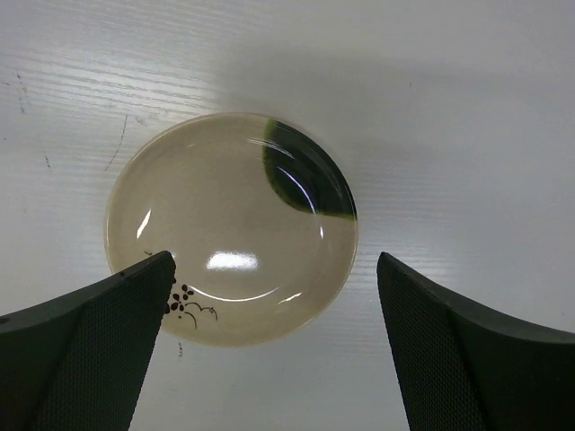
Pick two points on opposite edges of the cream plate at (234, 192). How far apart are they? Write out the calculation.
Actual size: about 15.3 cm
Opposite edges: (155, 138), (312, 317)
Apparent size = sqrt((312 - 155)^2 + (317 - 138)^2) = 238 px
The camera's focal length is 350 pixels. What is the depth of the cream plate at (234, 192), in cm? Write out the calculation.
Depth = focal length * actual size / apparent size = 350 * 15.3 / 238 = 22.5 cm
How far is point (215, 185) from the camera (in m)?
0.211
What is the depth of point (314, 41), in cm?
19.7
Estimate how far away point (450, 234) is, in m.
0.248
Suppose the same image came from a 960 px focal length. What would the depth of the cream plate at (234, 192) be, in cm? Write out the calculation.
Depth = focal length * actual size / apparent size = 960 * 15.3 / 238 = 61.7 cm
